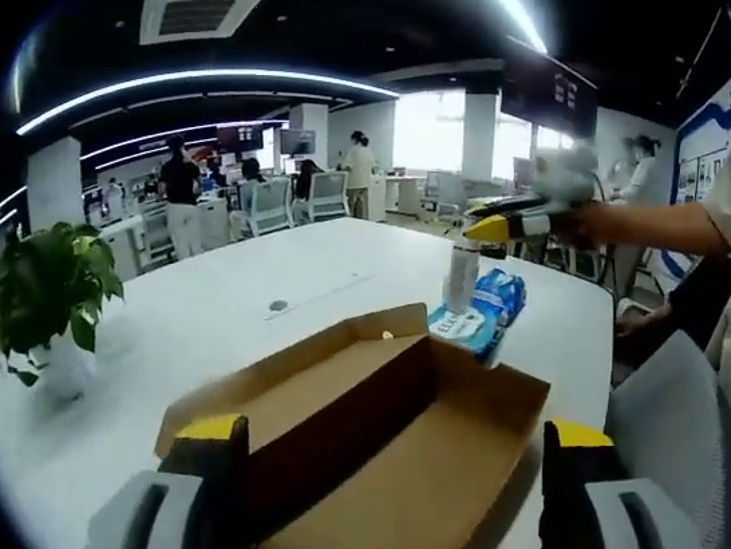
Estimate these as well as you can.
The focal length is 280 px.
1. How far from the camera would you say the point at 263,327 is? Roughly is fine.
19 inches
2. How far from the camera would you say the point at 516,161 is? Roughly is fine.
38 inches
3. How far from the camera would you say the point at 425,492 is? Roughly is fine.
8 inches
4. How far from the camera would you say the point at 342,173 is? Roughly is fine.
120 inches
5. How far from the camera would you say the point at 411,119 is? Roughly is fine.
182 inches
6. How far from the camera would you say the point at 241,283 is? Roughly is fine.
27 inches
